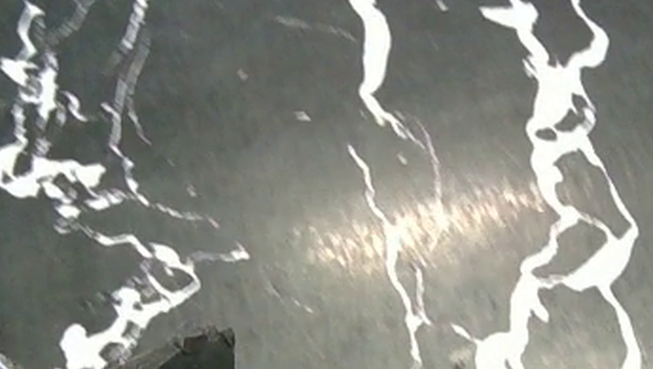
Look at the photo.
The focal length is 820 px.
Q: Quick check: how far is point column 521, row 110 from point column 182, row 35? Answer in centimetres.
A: Roughly 10 cm.
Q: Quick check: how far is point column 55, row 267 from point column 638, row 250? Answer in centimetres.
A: Roughly 14 cm.
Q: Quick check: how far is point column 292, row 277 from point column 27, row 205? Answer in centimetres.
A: Roughly 7 cm.
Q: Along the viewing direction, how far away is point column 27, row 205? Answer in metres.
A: Roughly 0.23 m.
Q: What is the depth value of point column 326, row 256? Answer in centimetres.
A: Roughly 20 cm.
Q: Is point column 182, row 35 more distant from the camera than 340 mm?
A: Nope.
